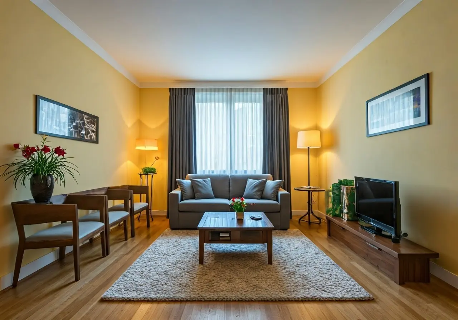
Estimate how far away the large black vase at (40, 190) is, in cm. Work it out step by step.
Opposite edges: (40, 174), (40, 203)
Physical size ≈ 27.1 cm
Apparent size = 203 - 174 = 29 px
Focal length ≈ 240 px
Depth = focal length * physical size / apparent size = 240 * 27.1 / 29 = 224.3 cm
